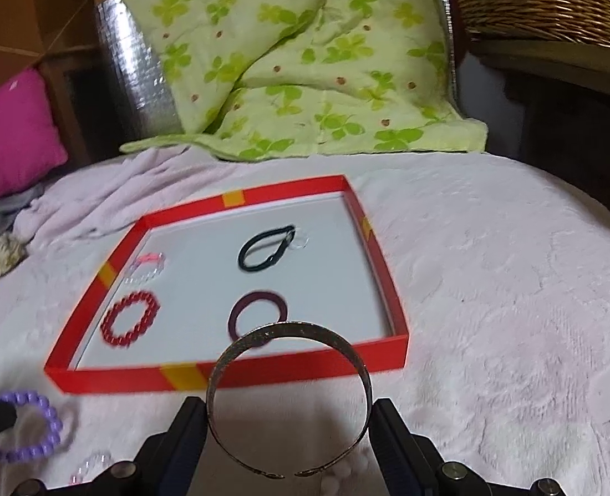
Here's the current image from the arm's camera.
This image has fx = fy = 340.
Which is the more faraway one, point (182, 218) or point (410, 171)?
When point (182, 218) and point (410, 171) are compared by camera distance, the farther is point (410, 171).

Which is the more faraway one, point (7, 345) or point (350, 428)?
When point (7, 345) and point (350, 428) are compared by camera distance, the farther is point (7, 345).

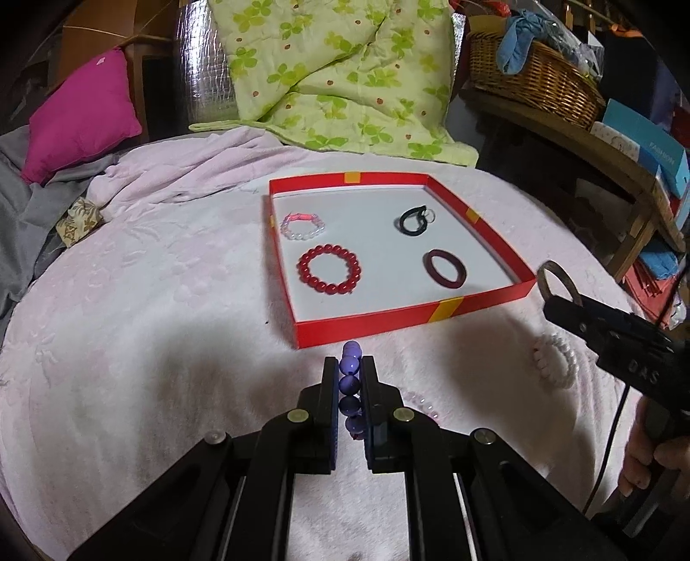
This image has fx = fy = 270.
Which is the more faraway one, point (233, 433) or point (173, 357)?
When point (233, 433) and point (173, 357) are compared by camera distance, the farther is point (173, 357).

Which is the more faraway one, point (263, 180) or point (388, 140)?
When point (263, 180) and point (388, 140) are compared by camera distance, the farther is point (388, 140).

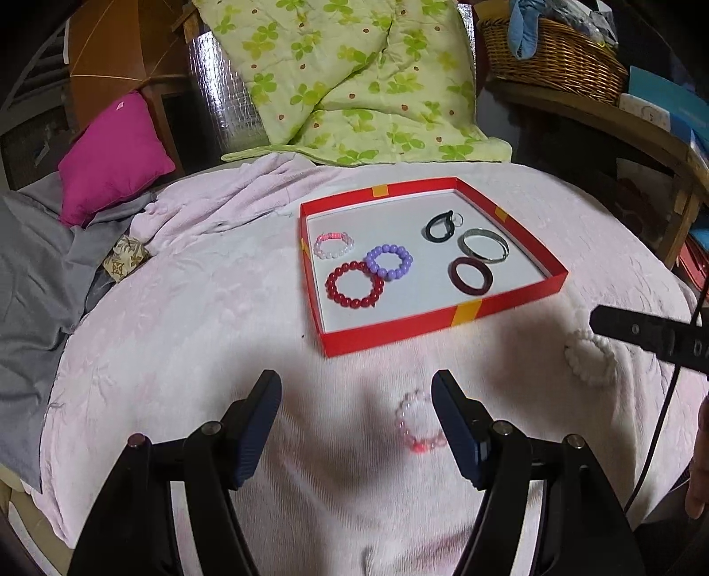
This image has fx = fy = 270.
Which is the more faraway one, point (329, 260) or point (274, 356)?
When point (329, 260) and point (274, 356) are compared by camera distance, the farther is point (329, 260).

Which is the more faraway one, point (404, 214) or point (409, 449)?
When point (404, 214) and point (409, 449) are compared by camera distance, the farther is point (404, 214).

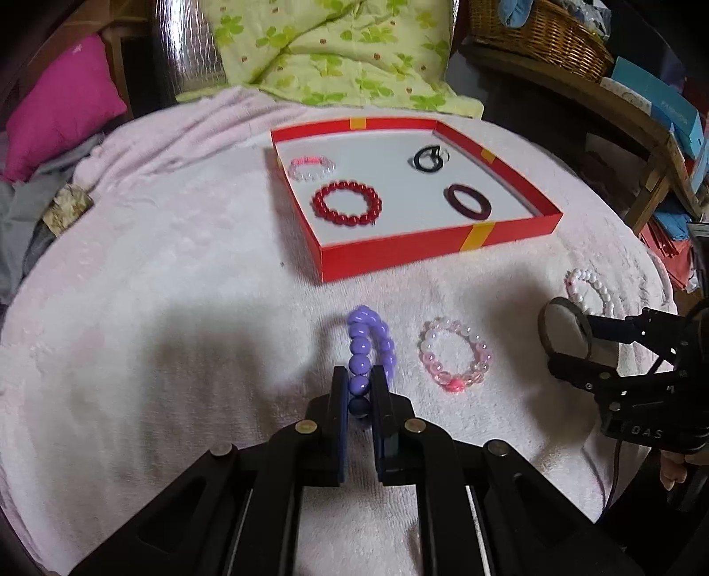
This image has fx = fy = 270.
Which is the more faraway one, point (144, 247) or point (125, 291)?
When point (144, 247) and point (125, 291) are compared by camera distance, the farther is point (144, 247).

Which is the more faraway one, point (479, 380) or point (216, 118)?
When point (479, 380) and point (216, 118) are compared by camera distance, the farther is point (216, 118).

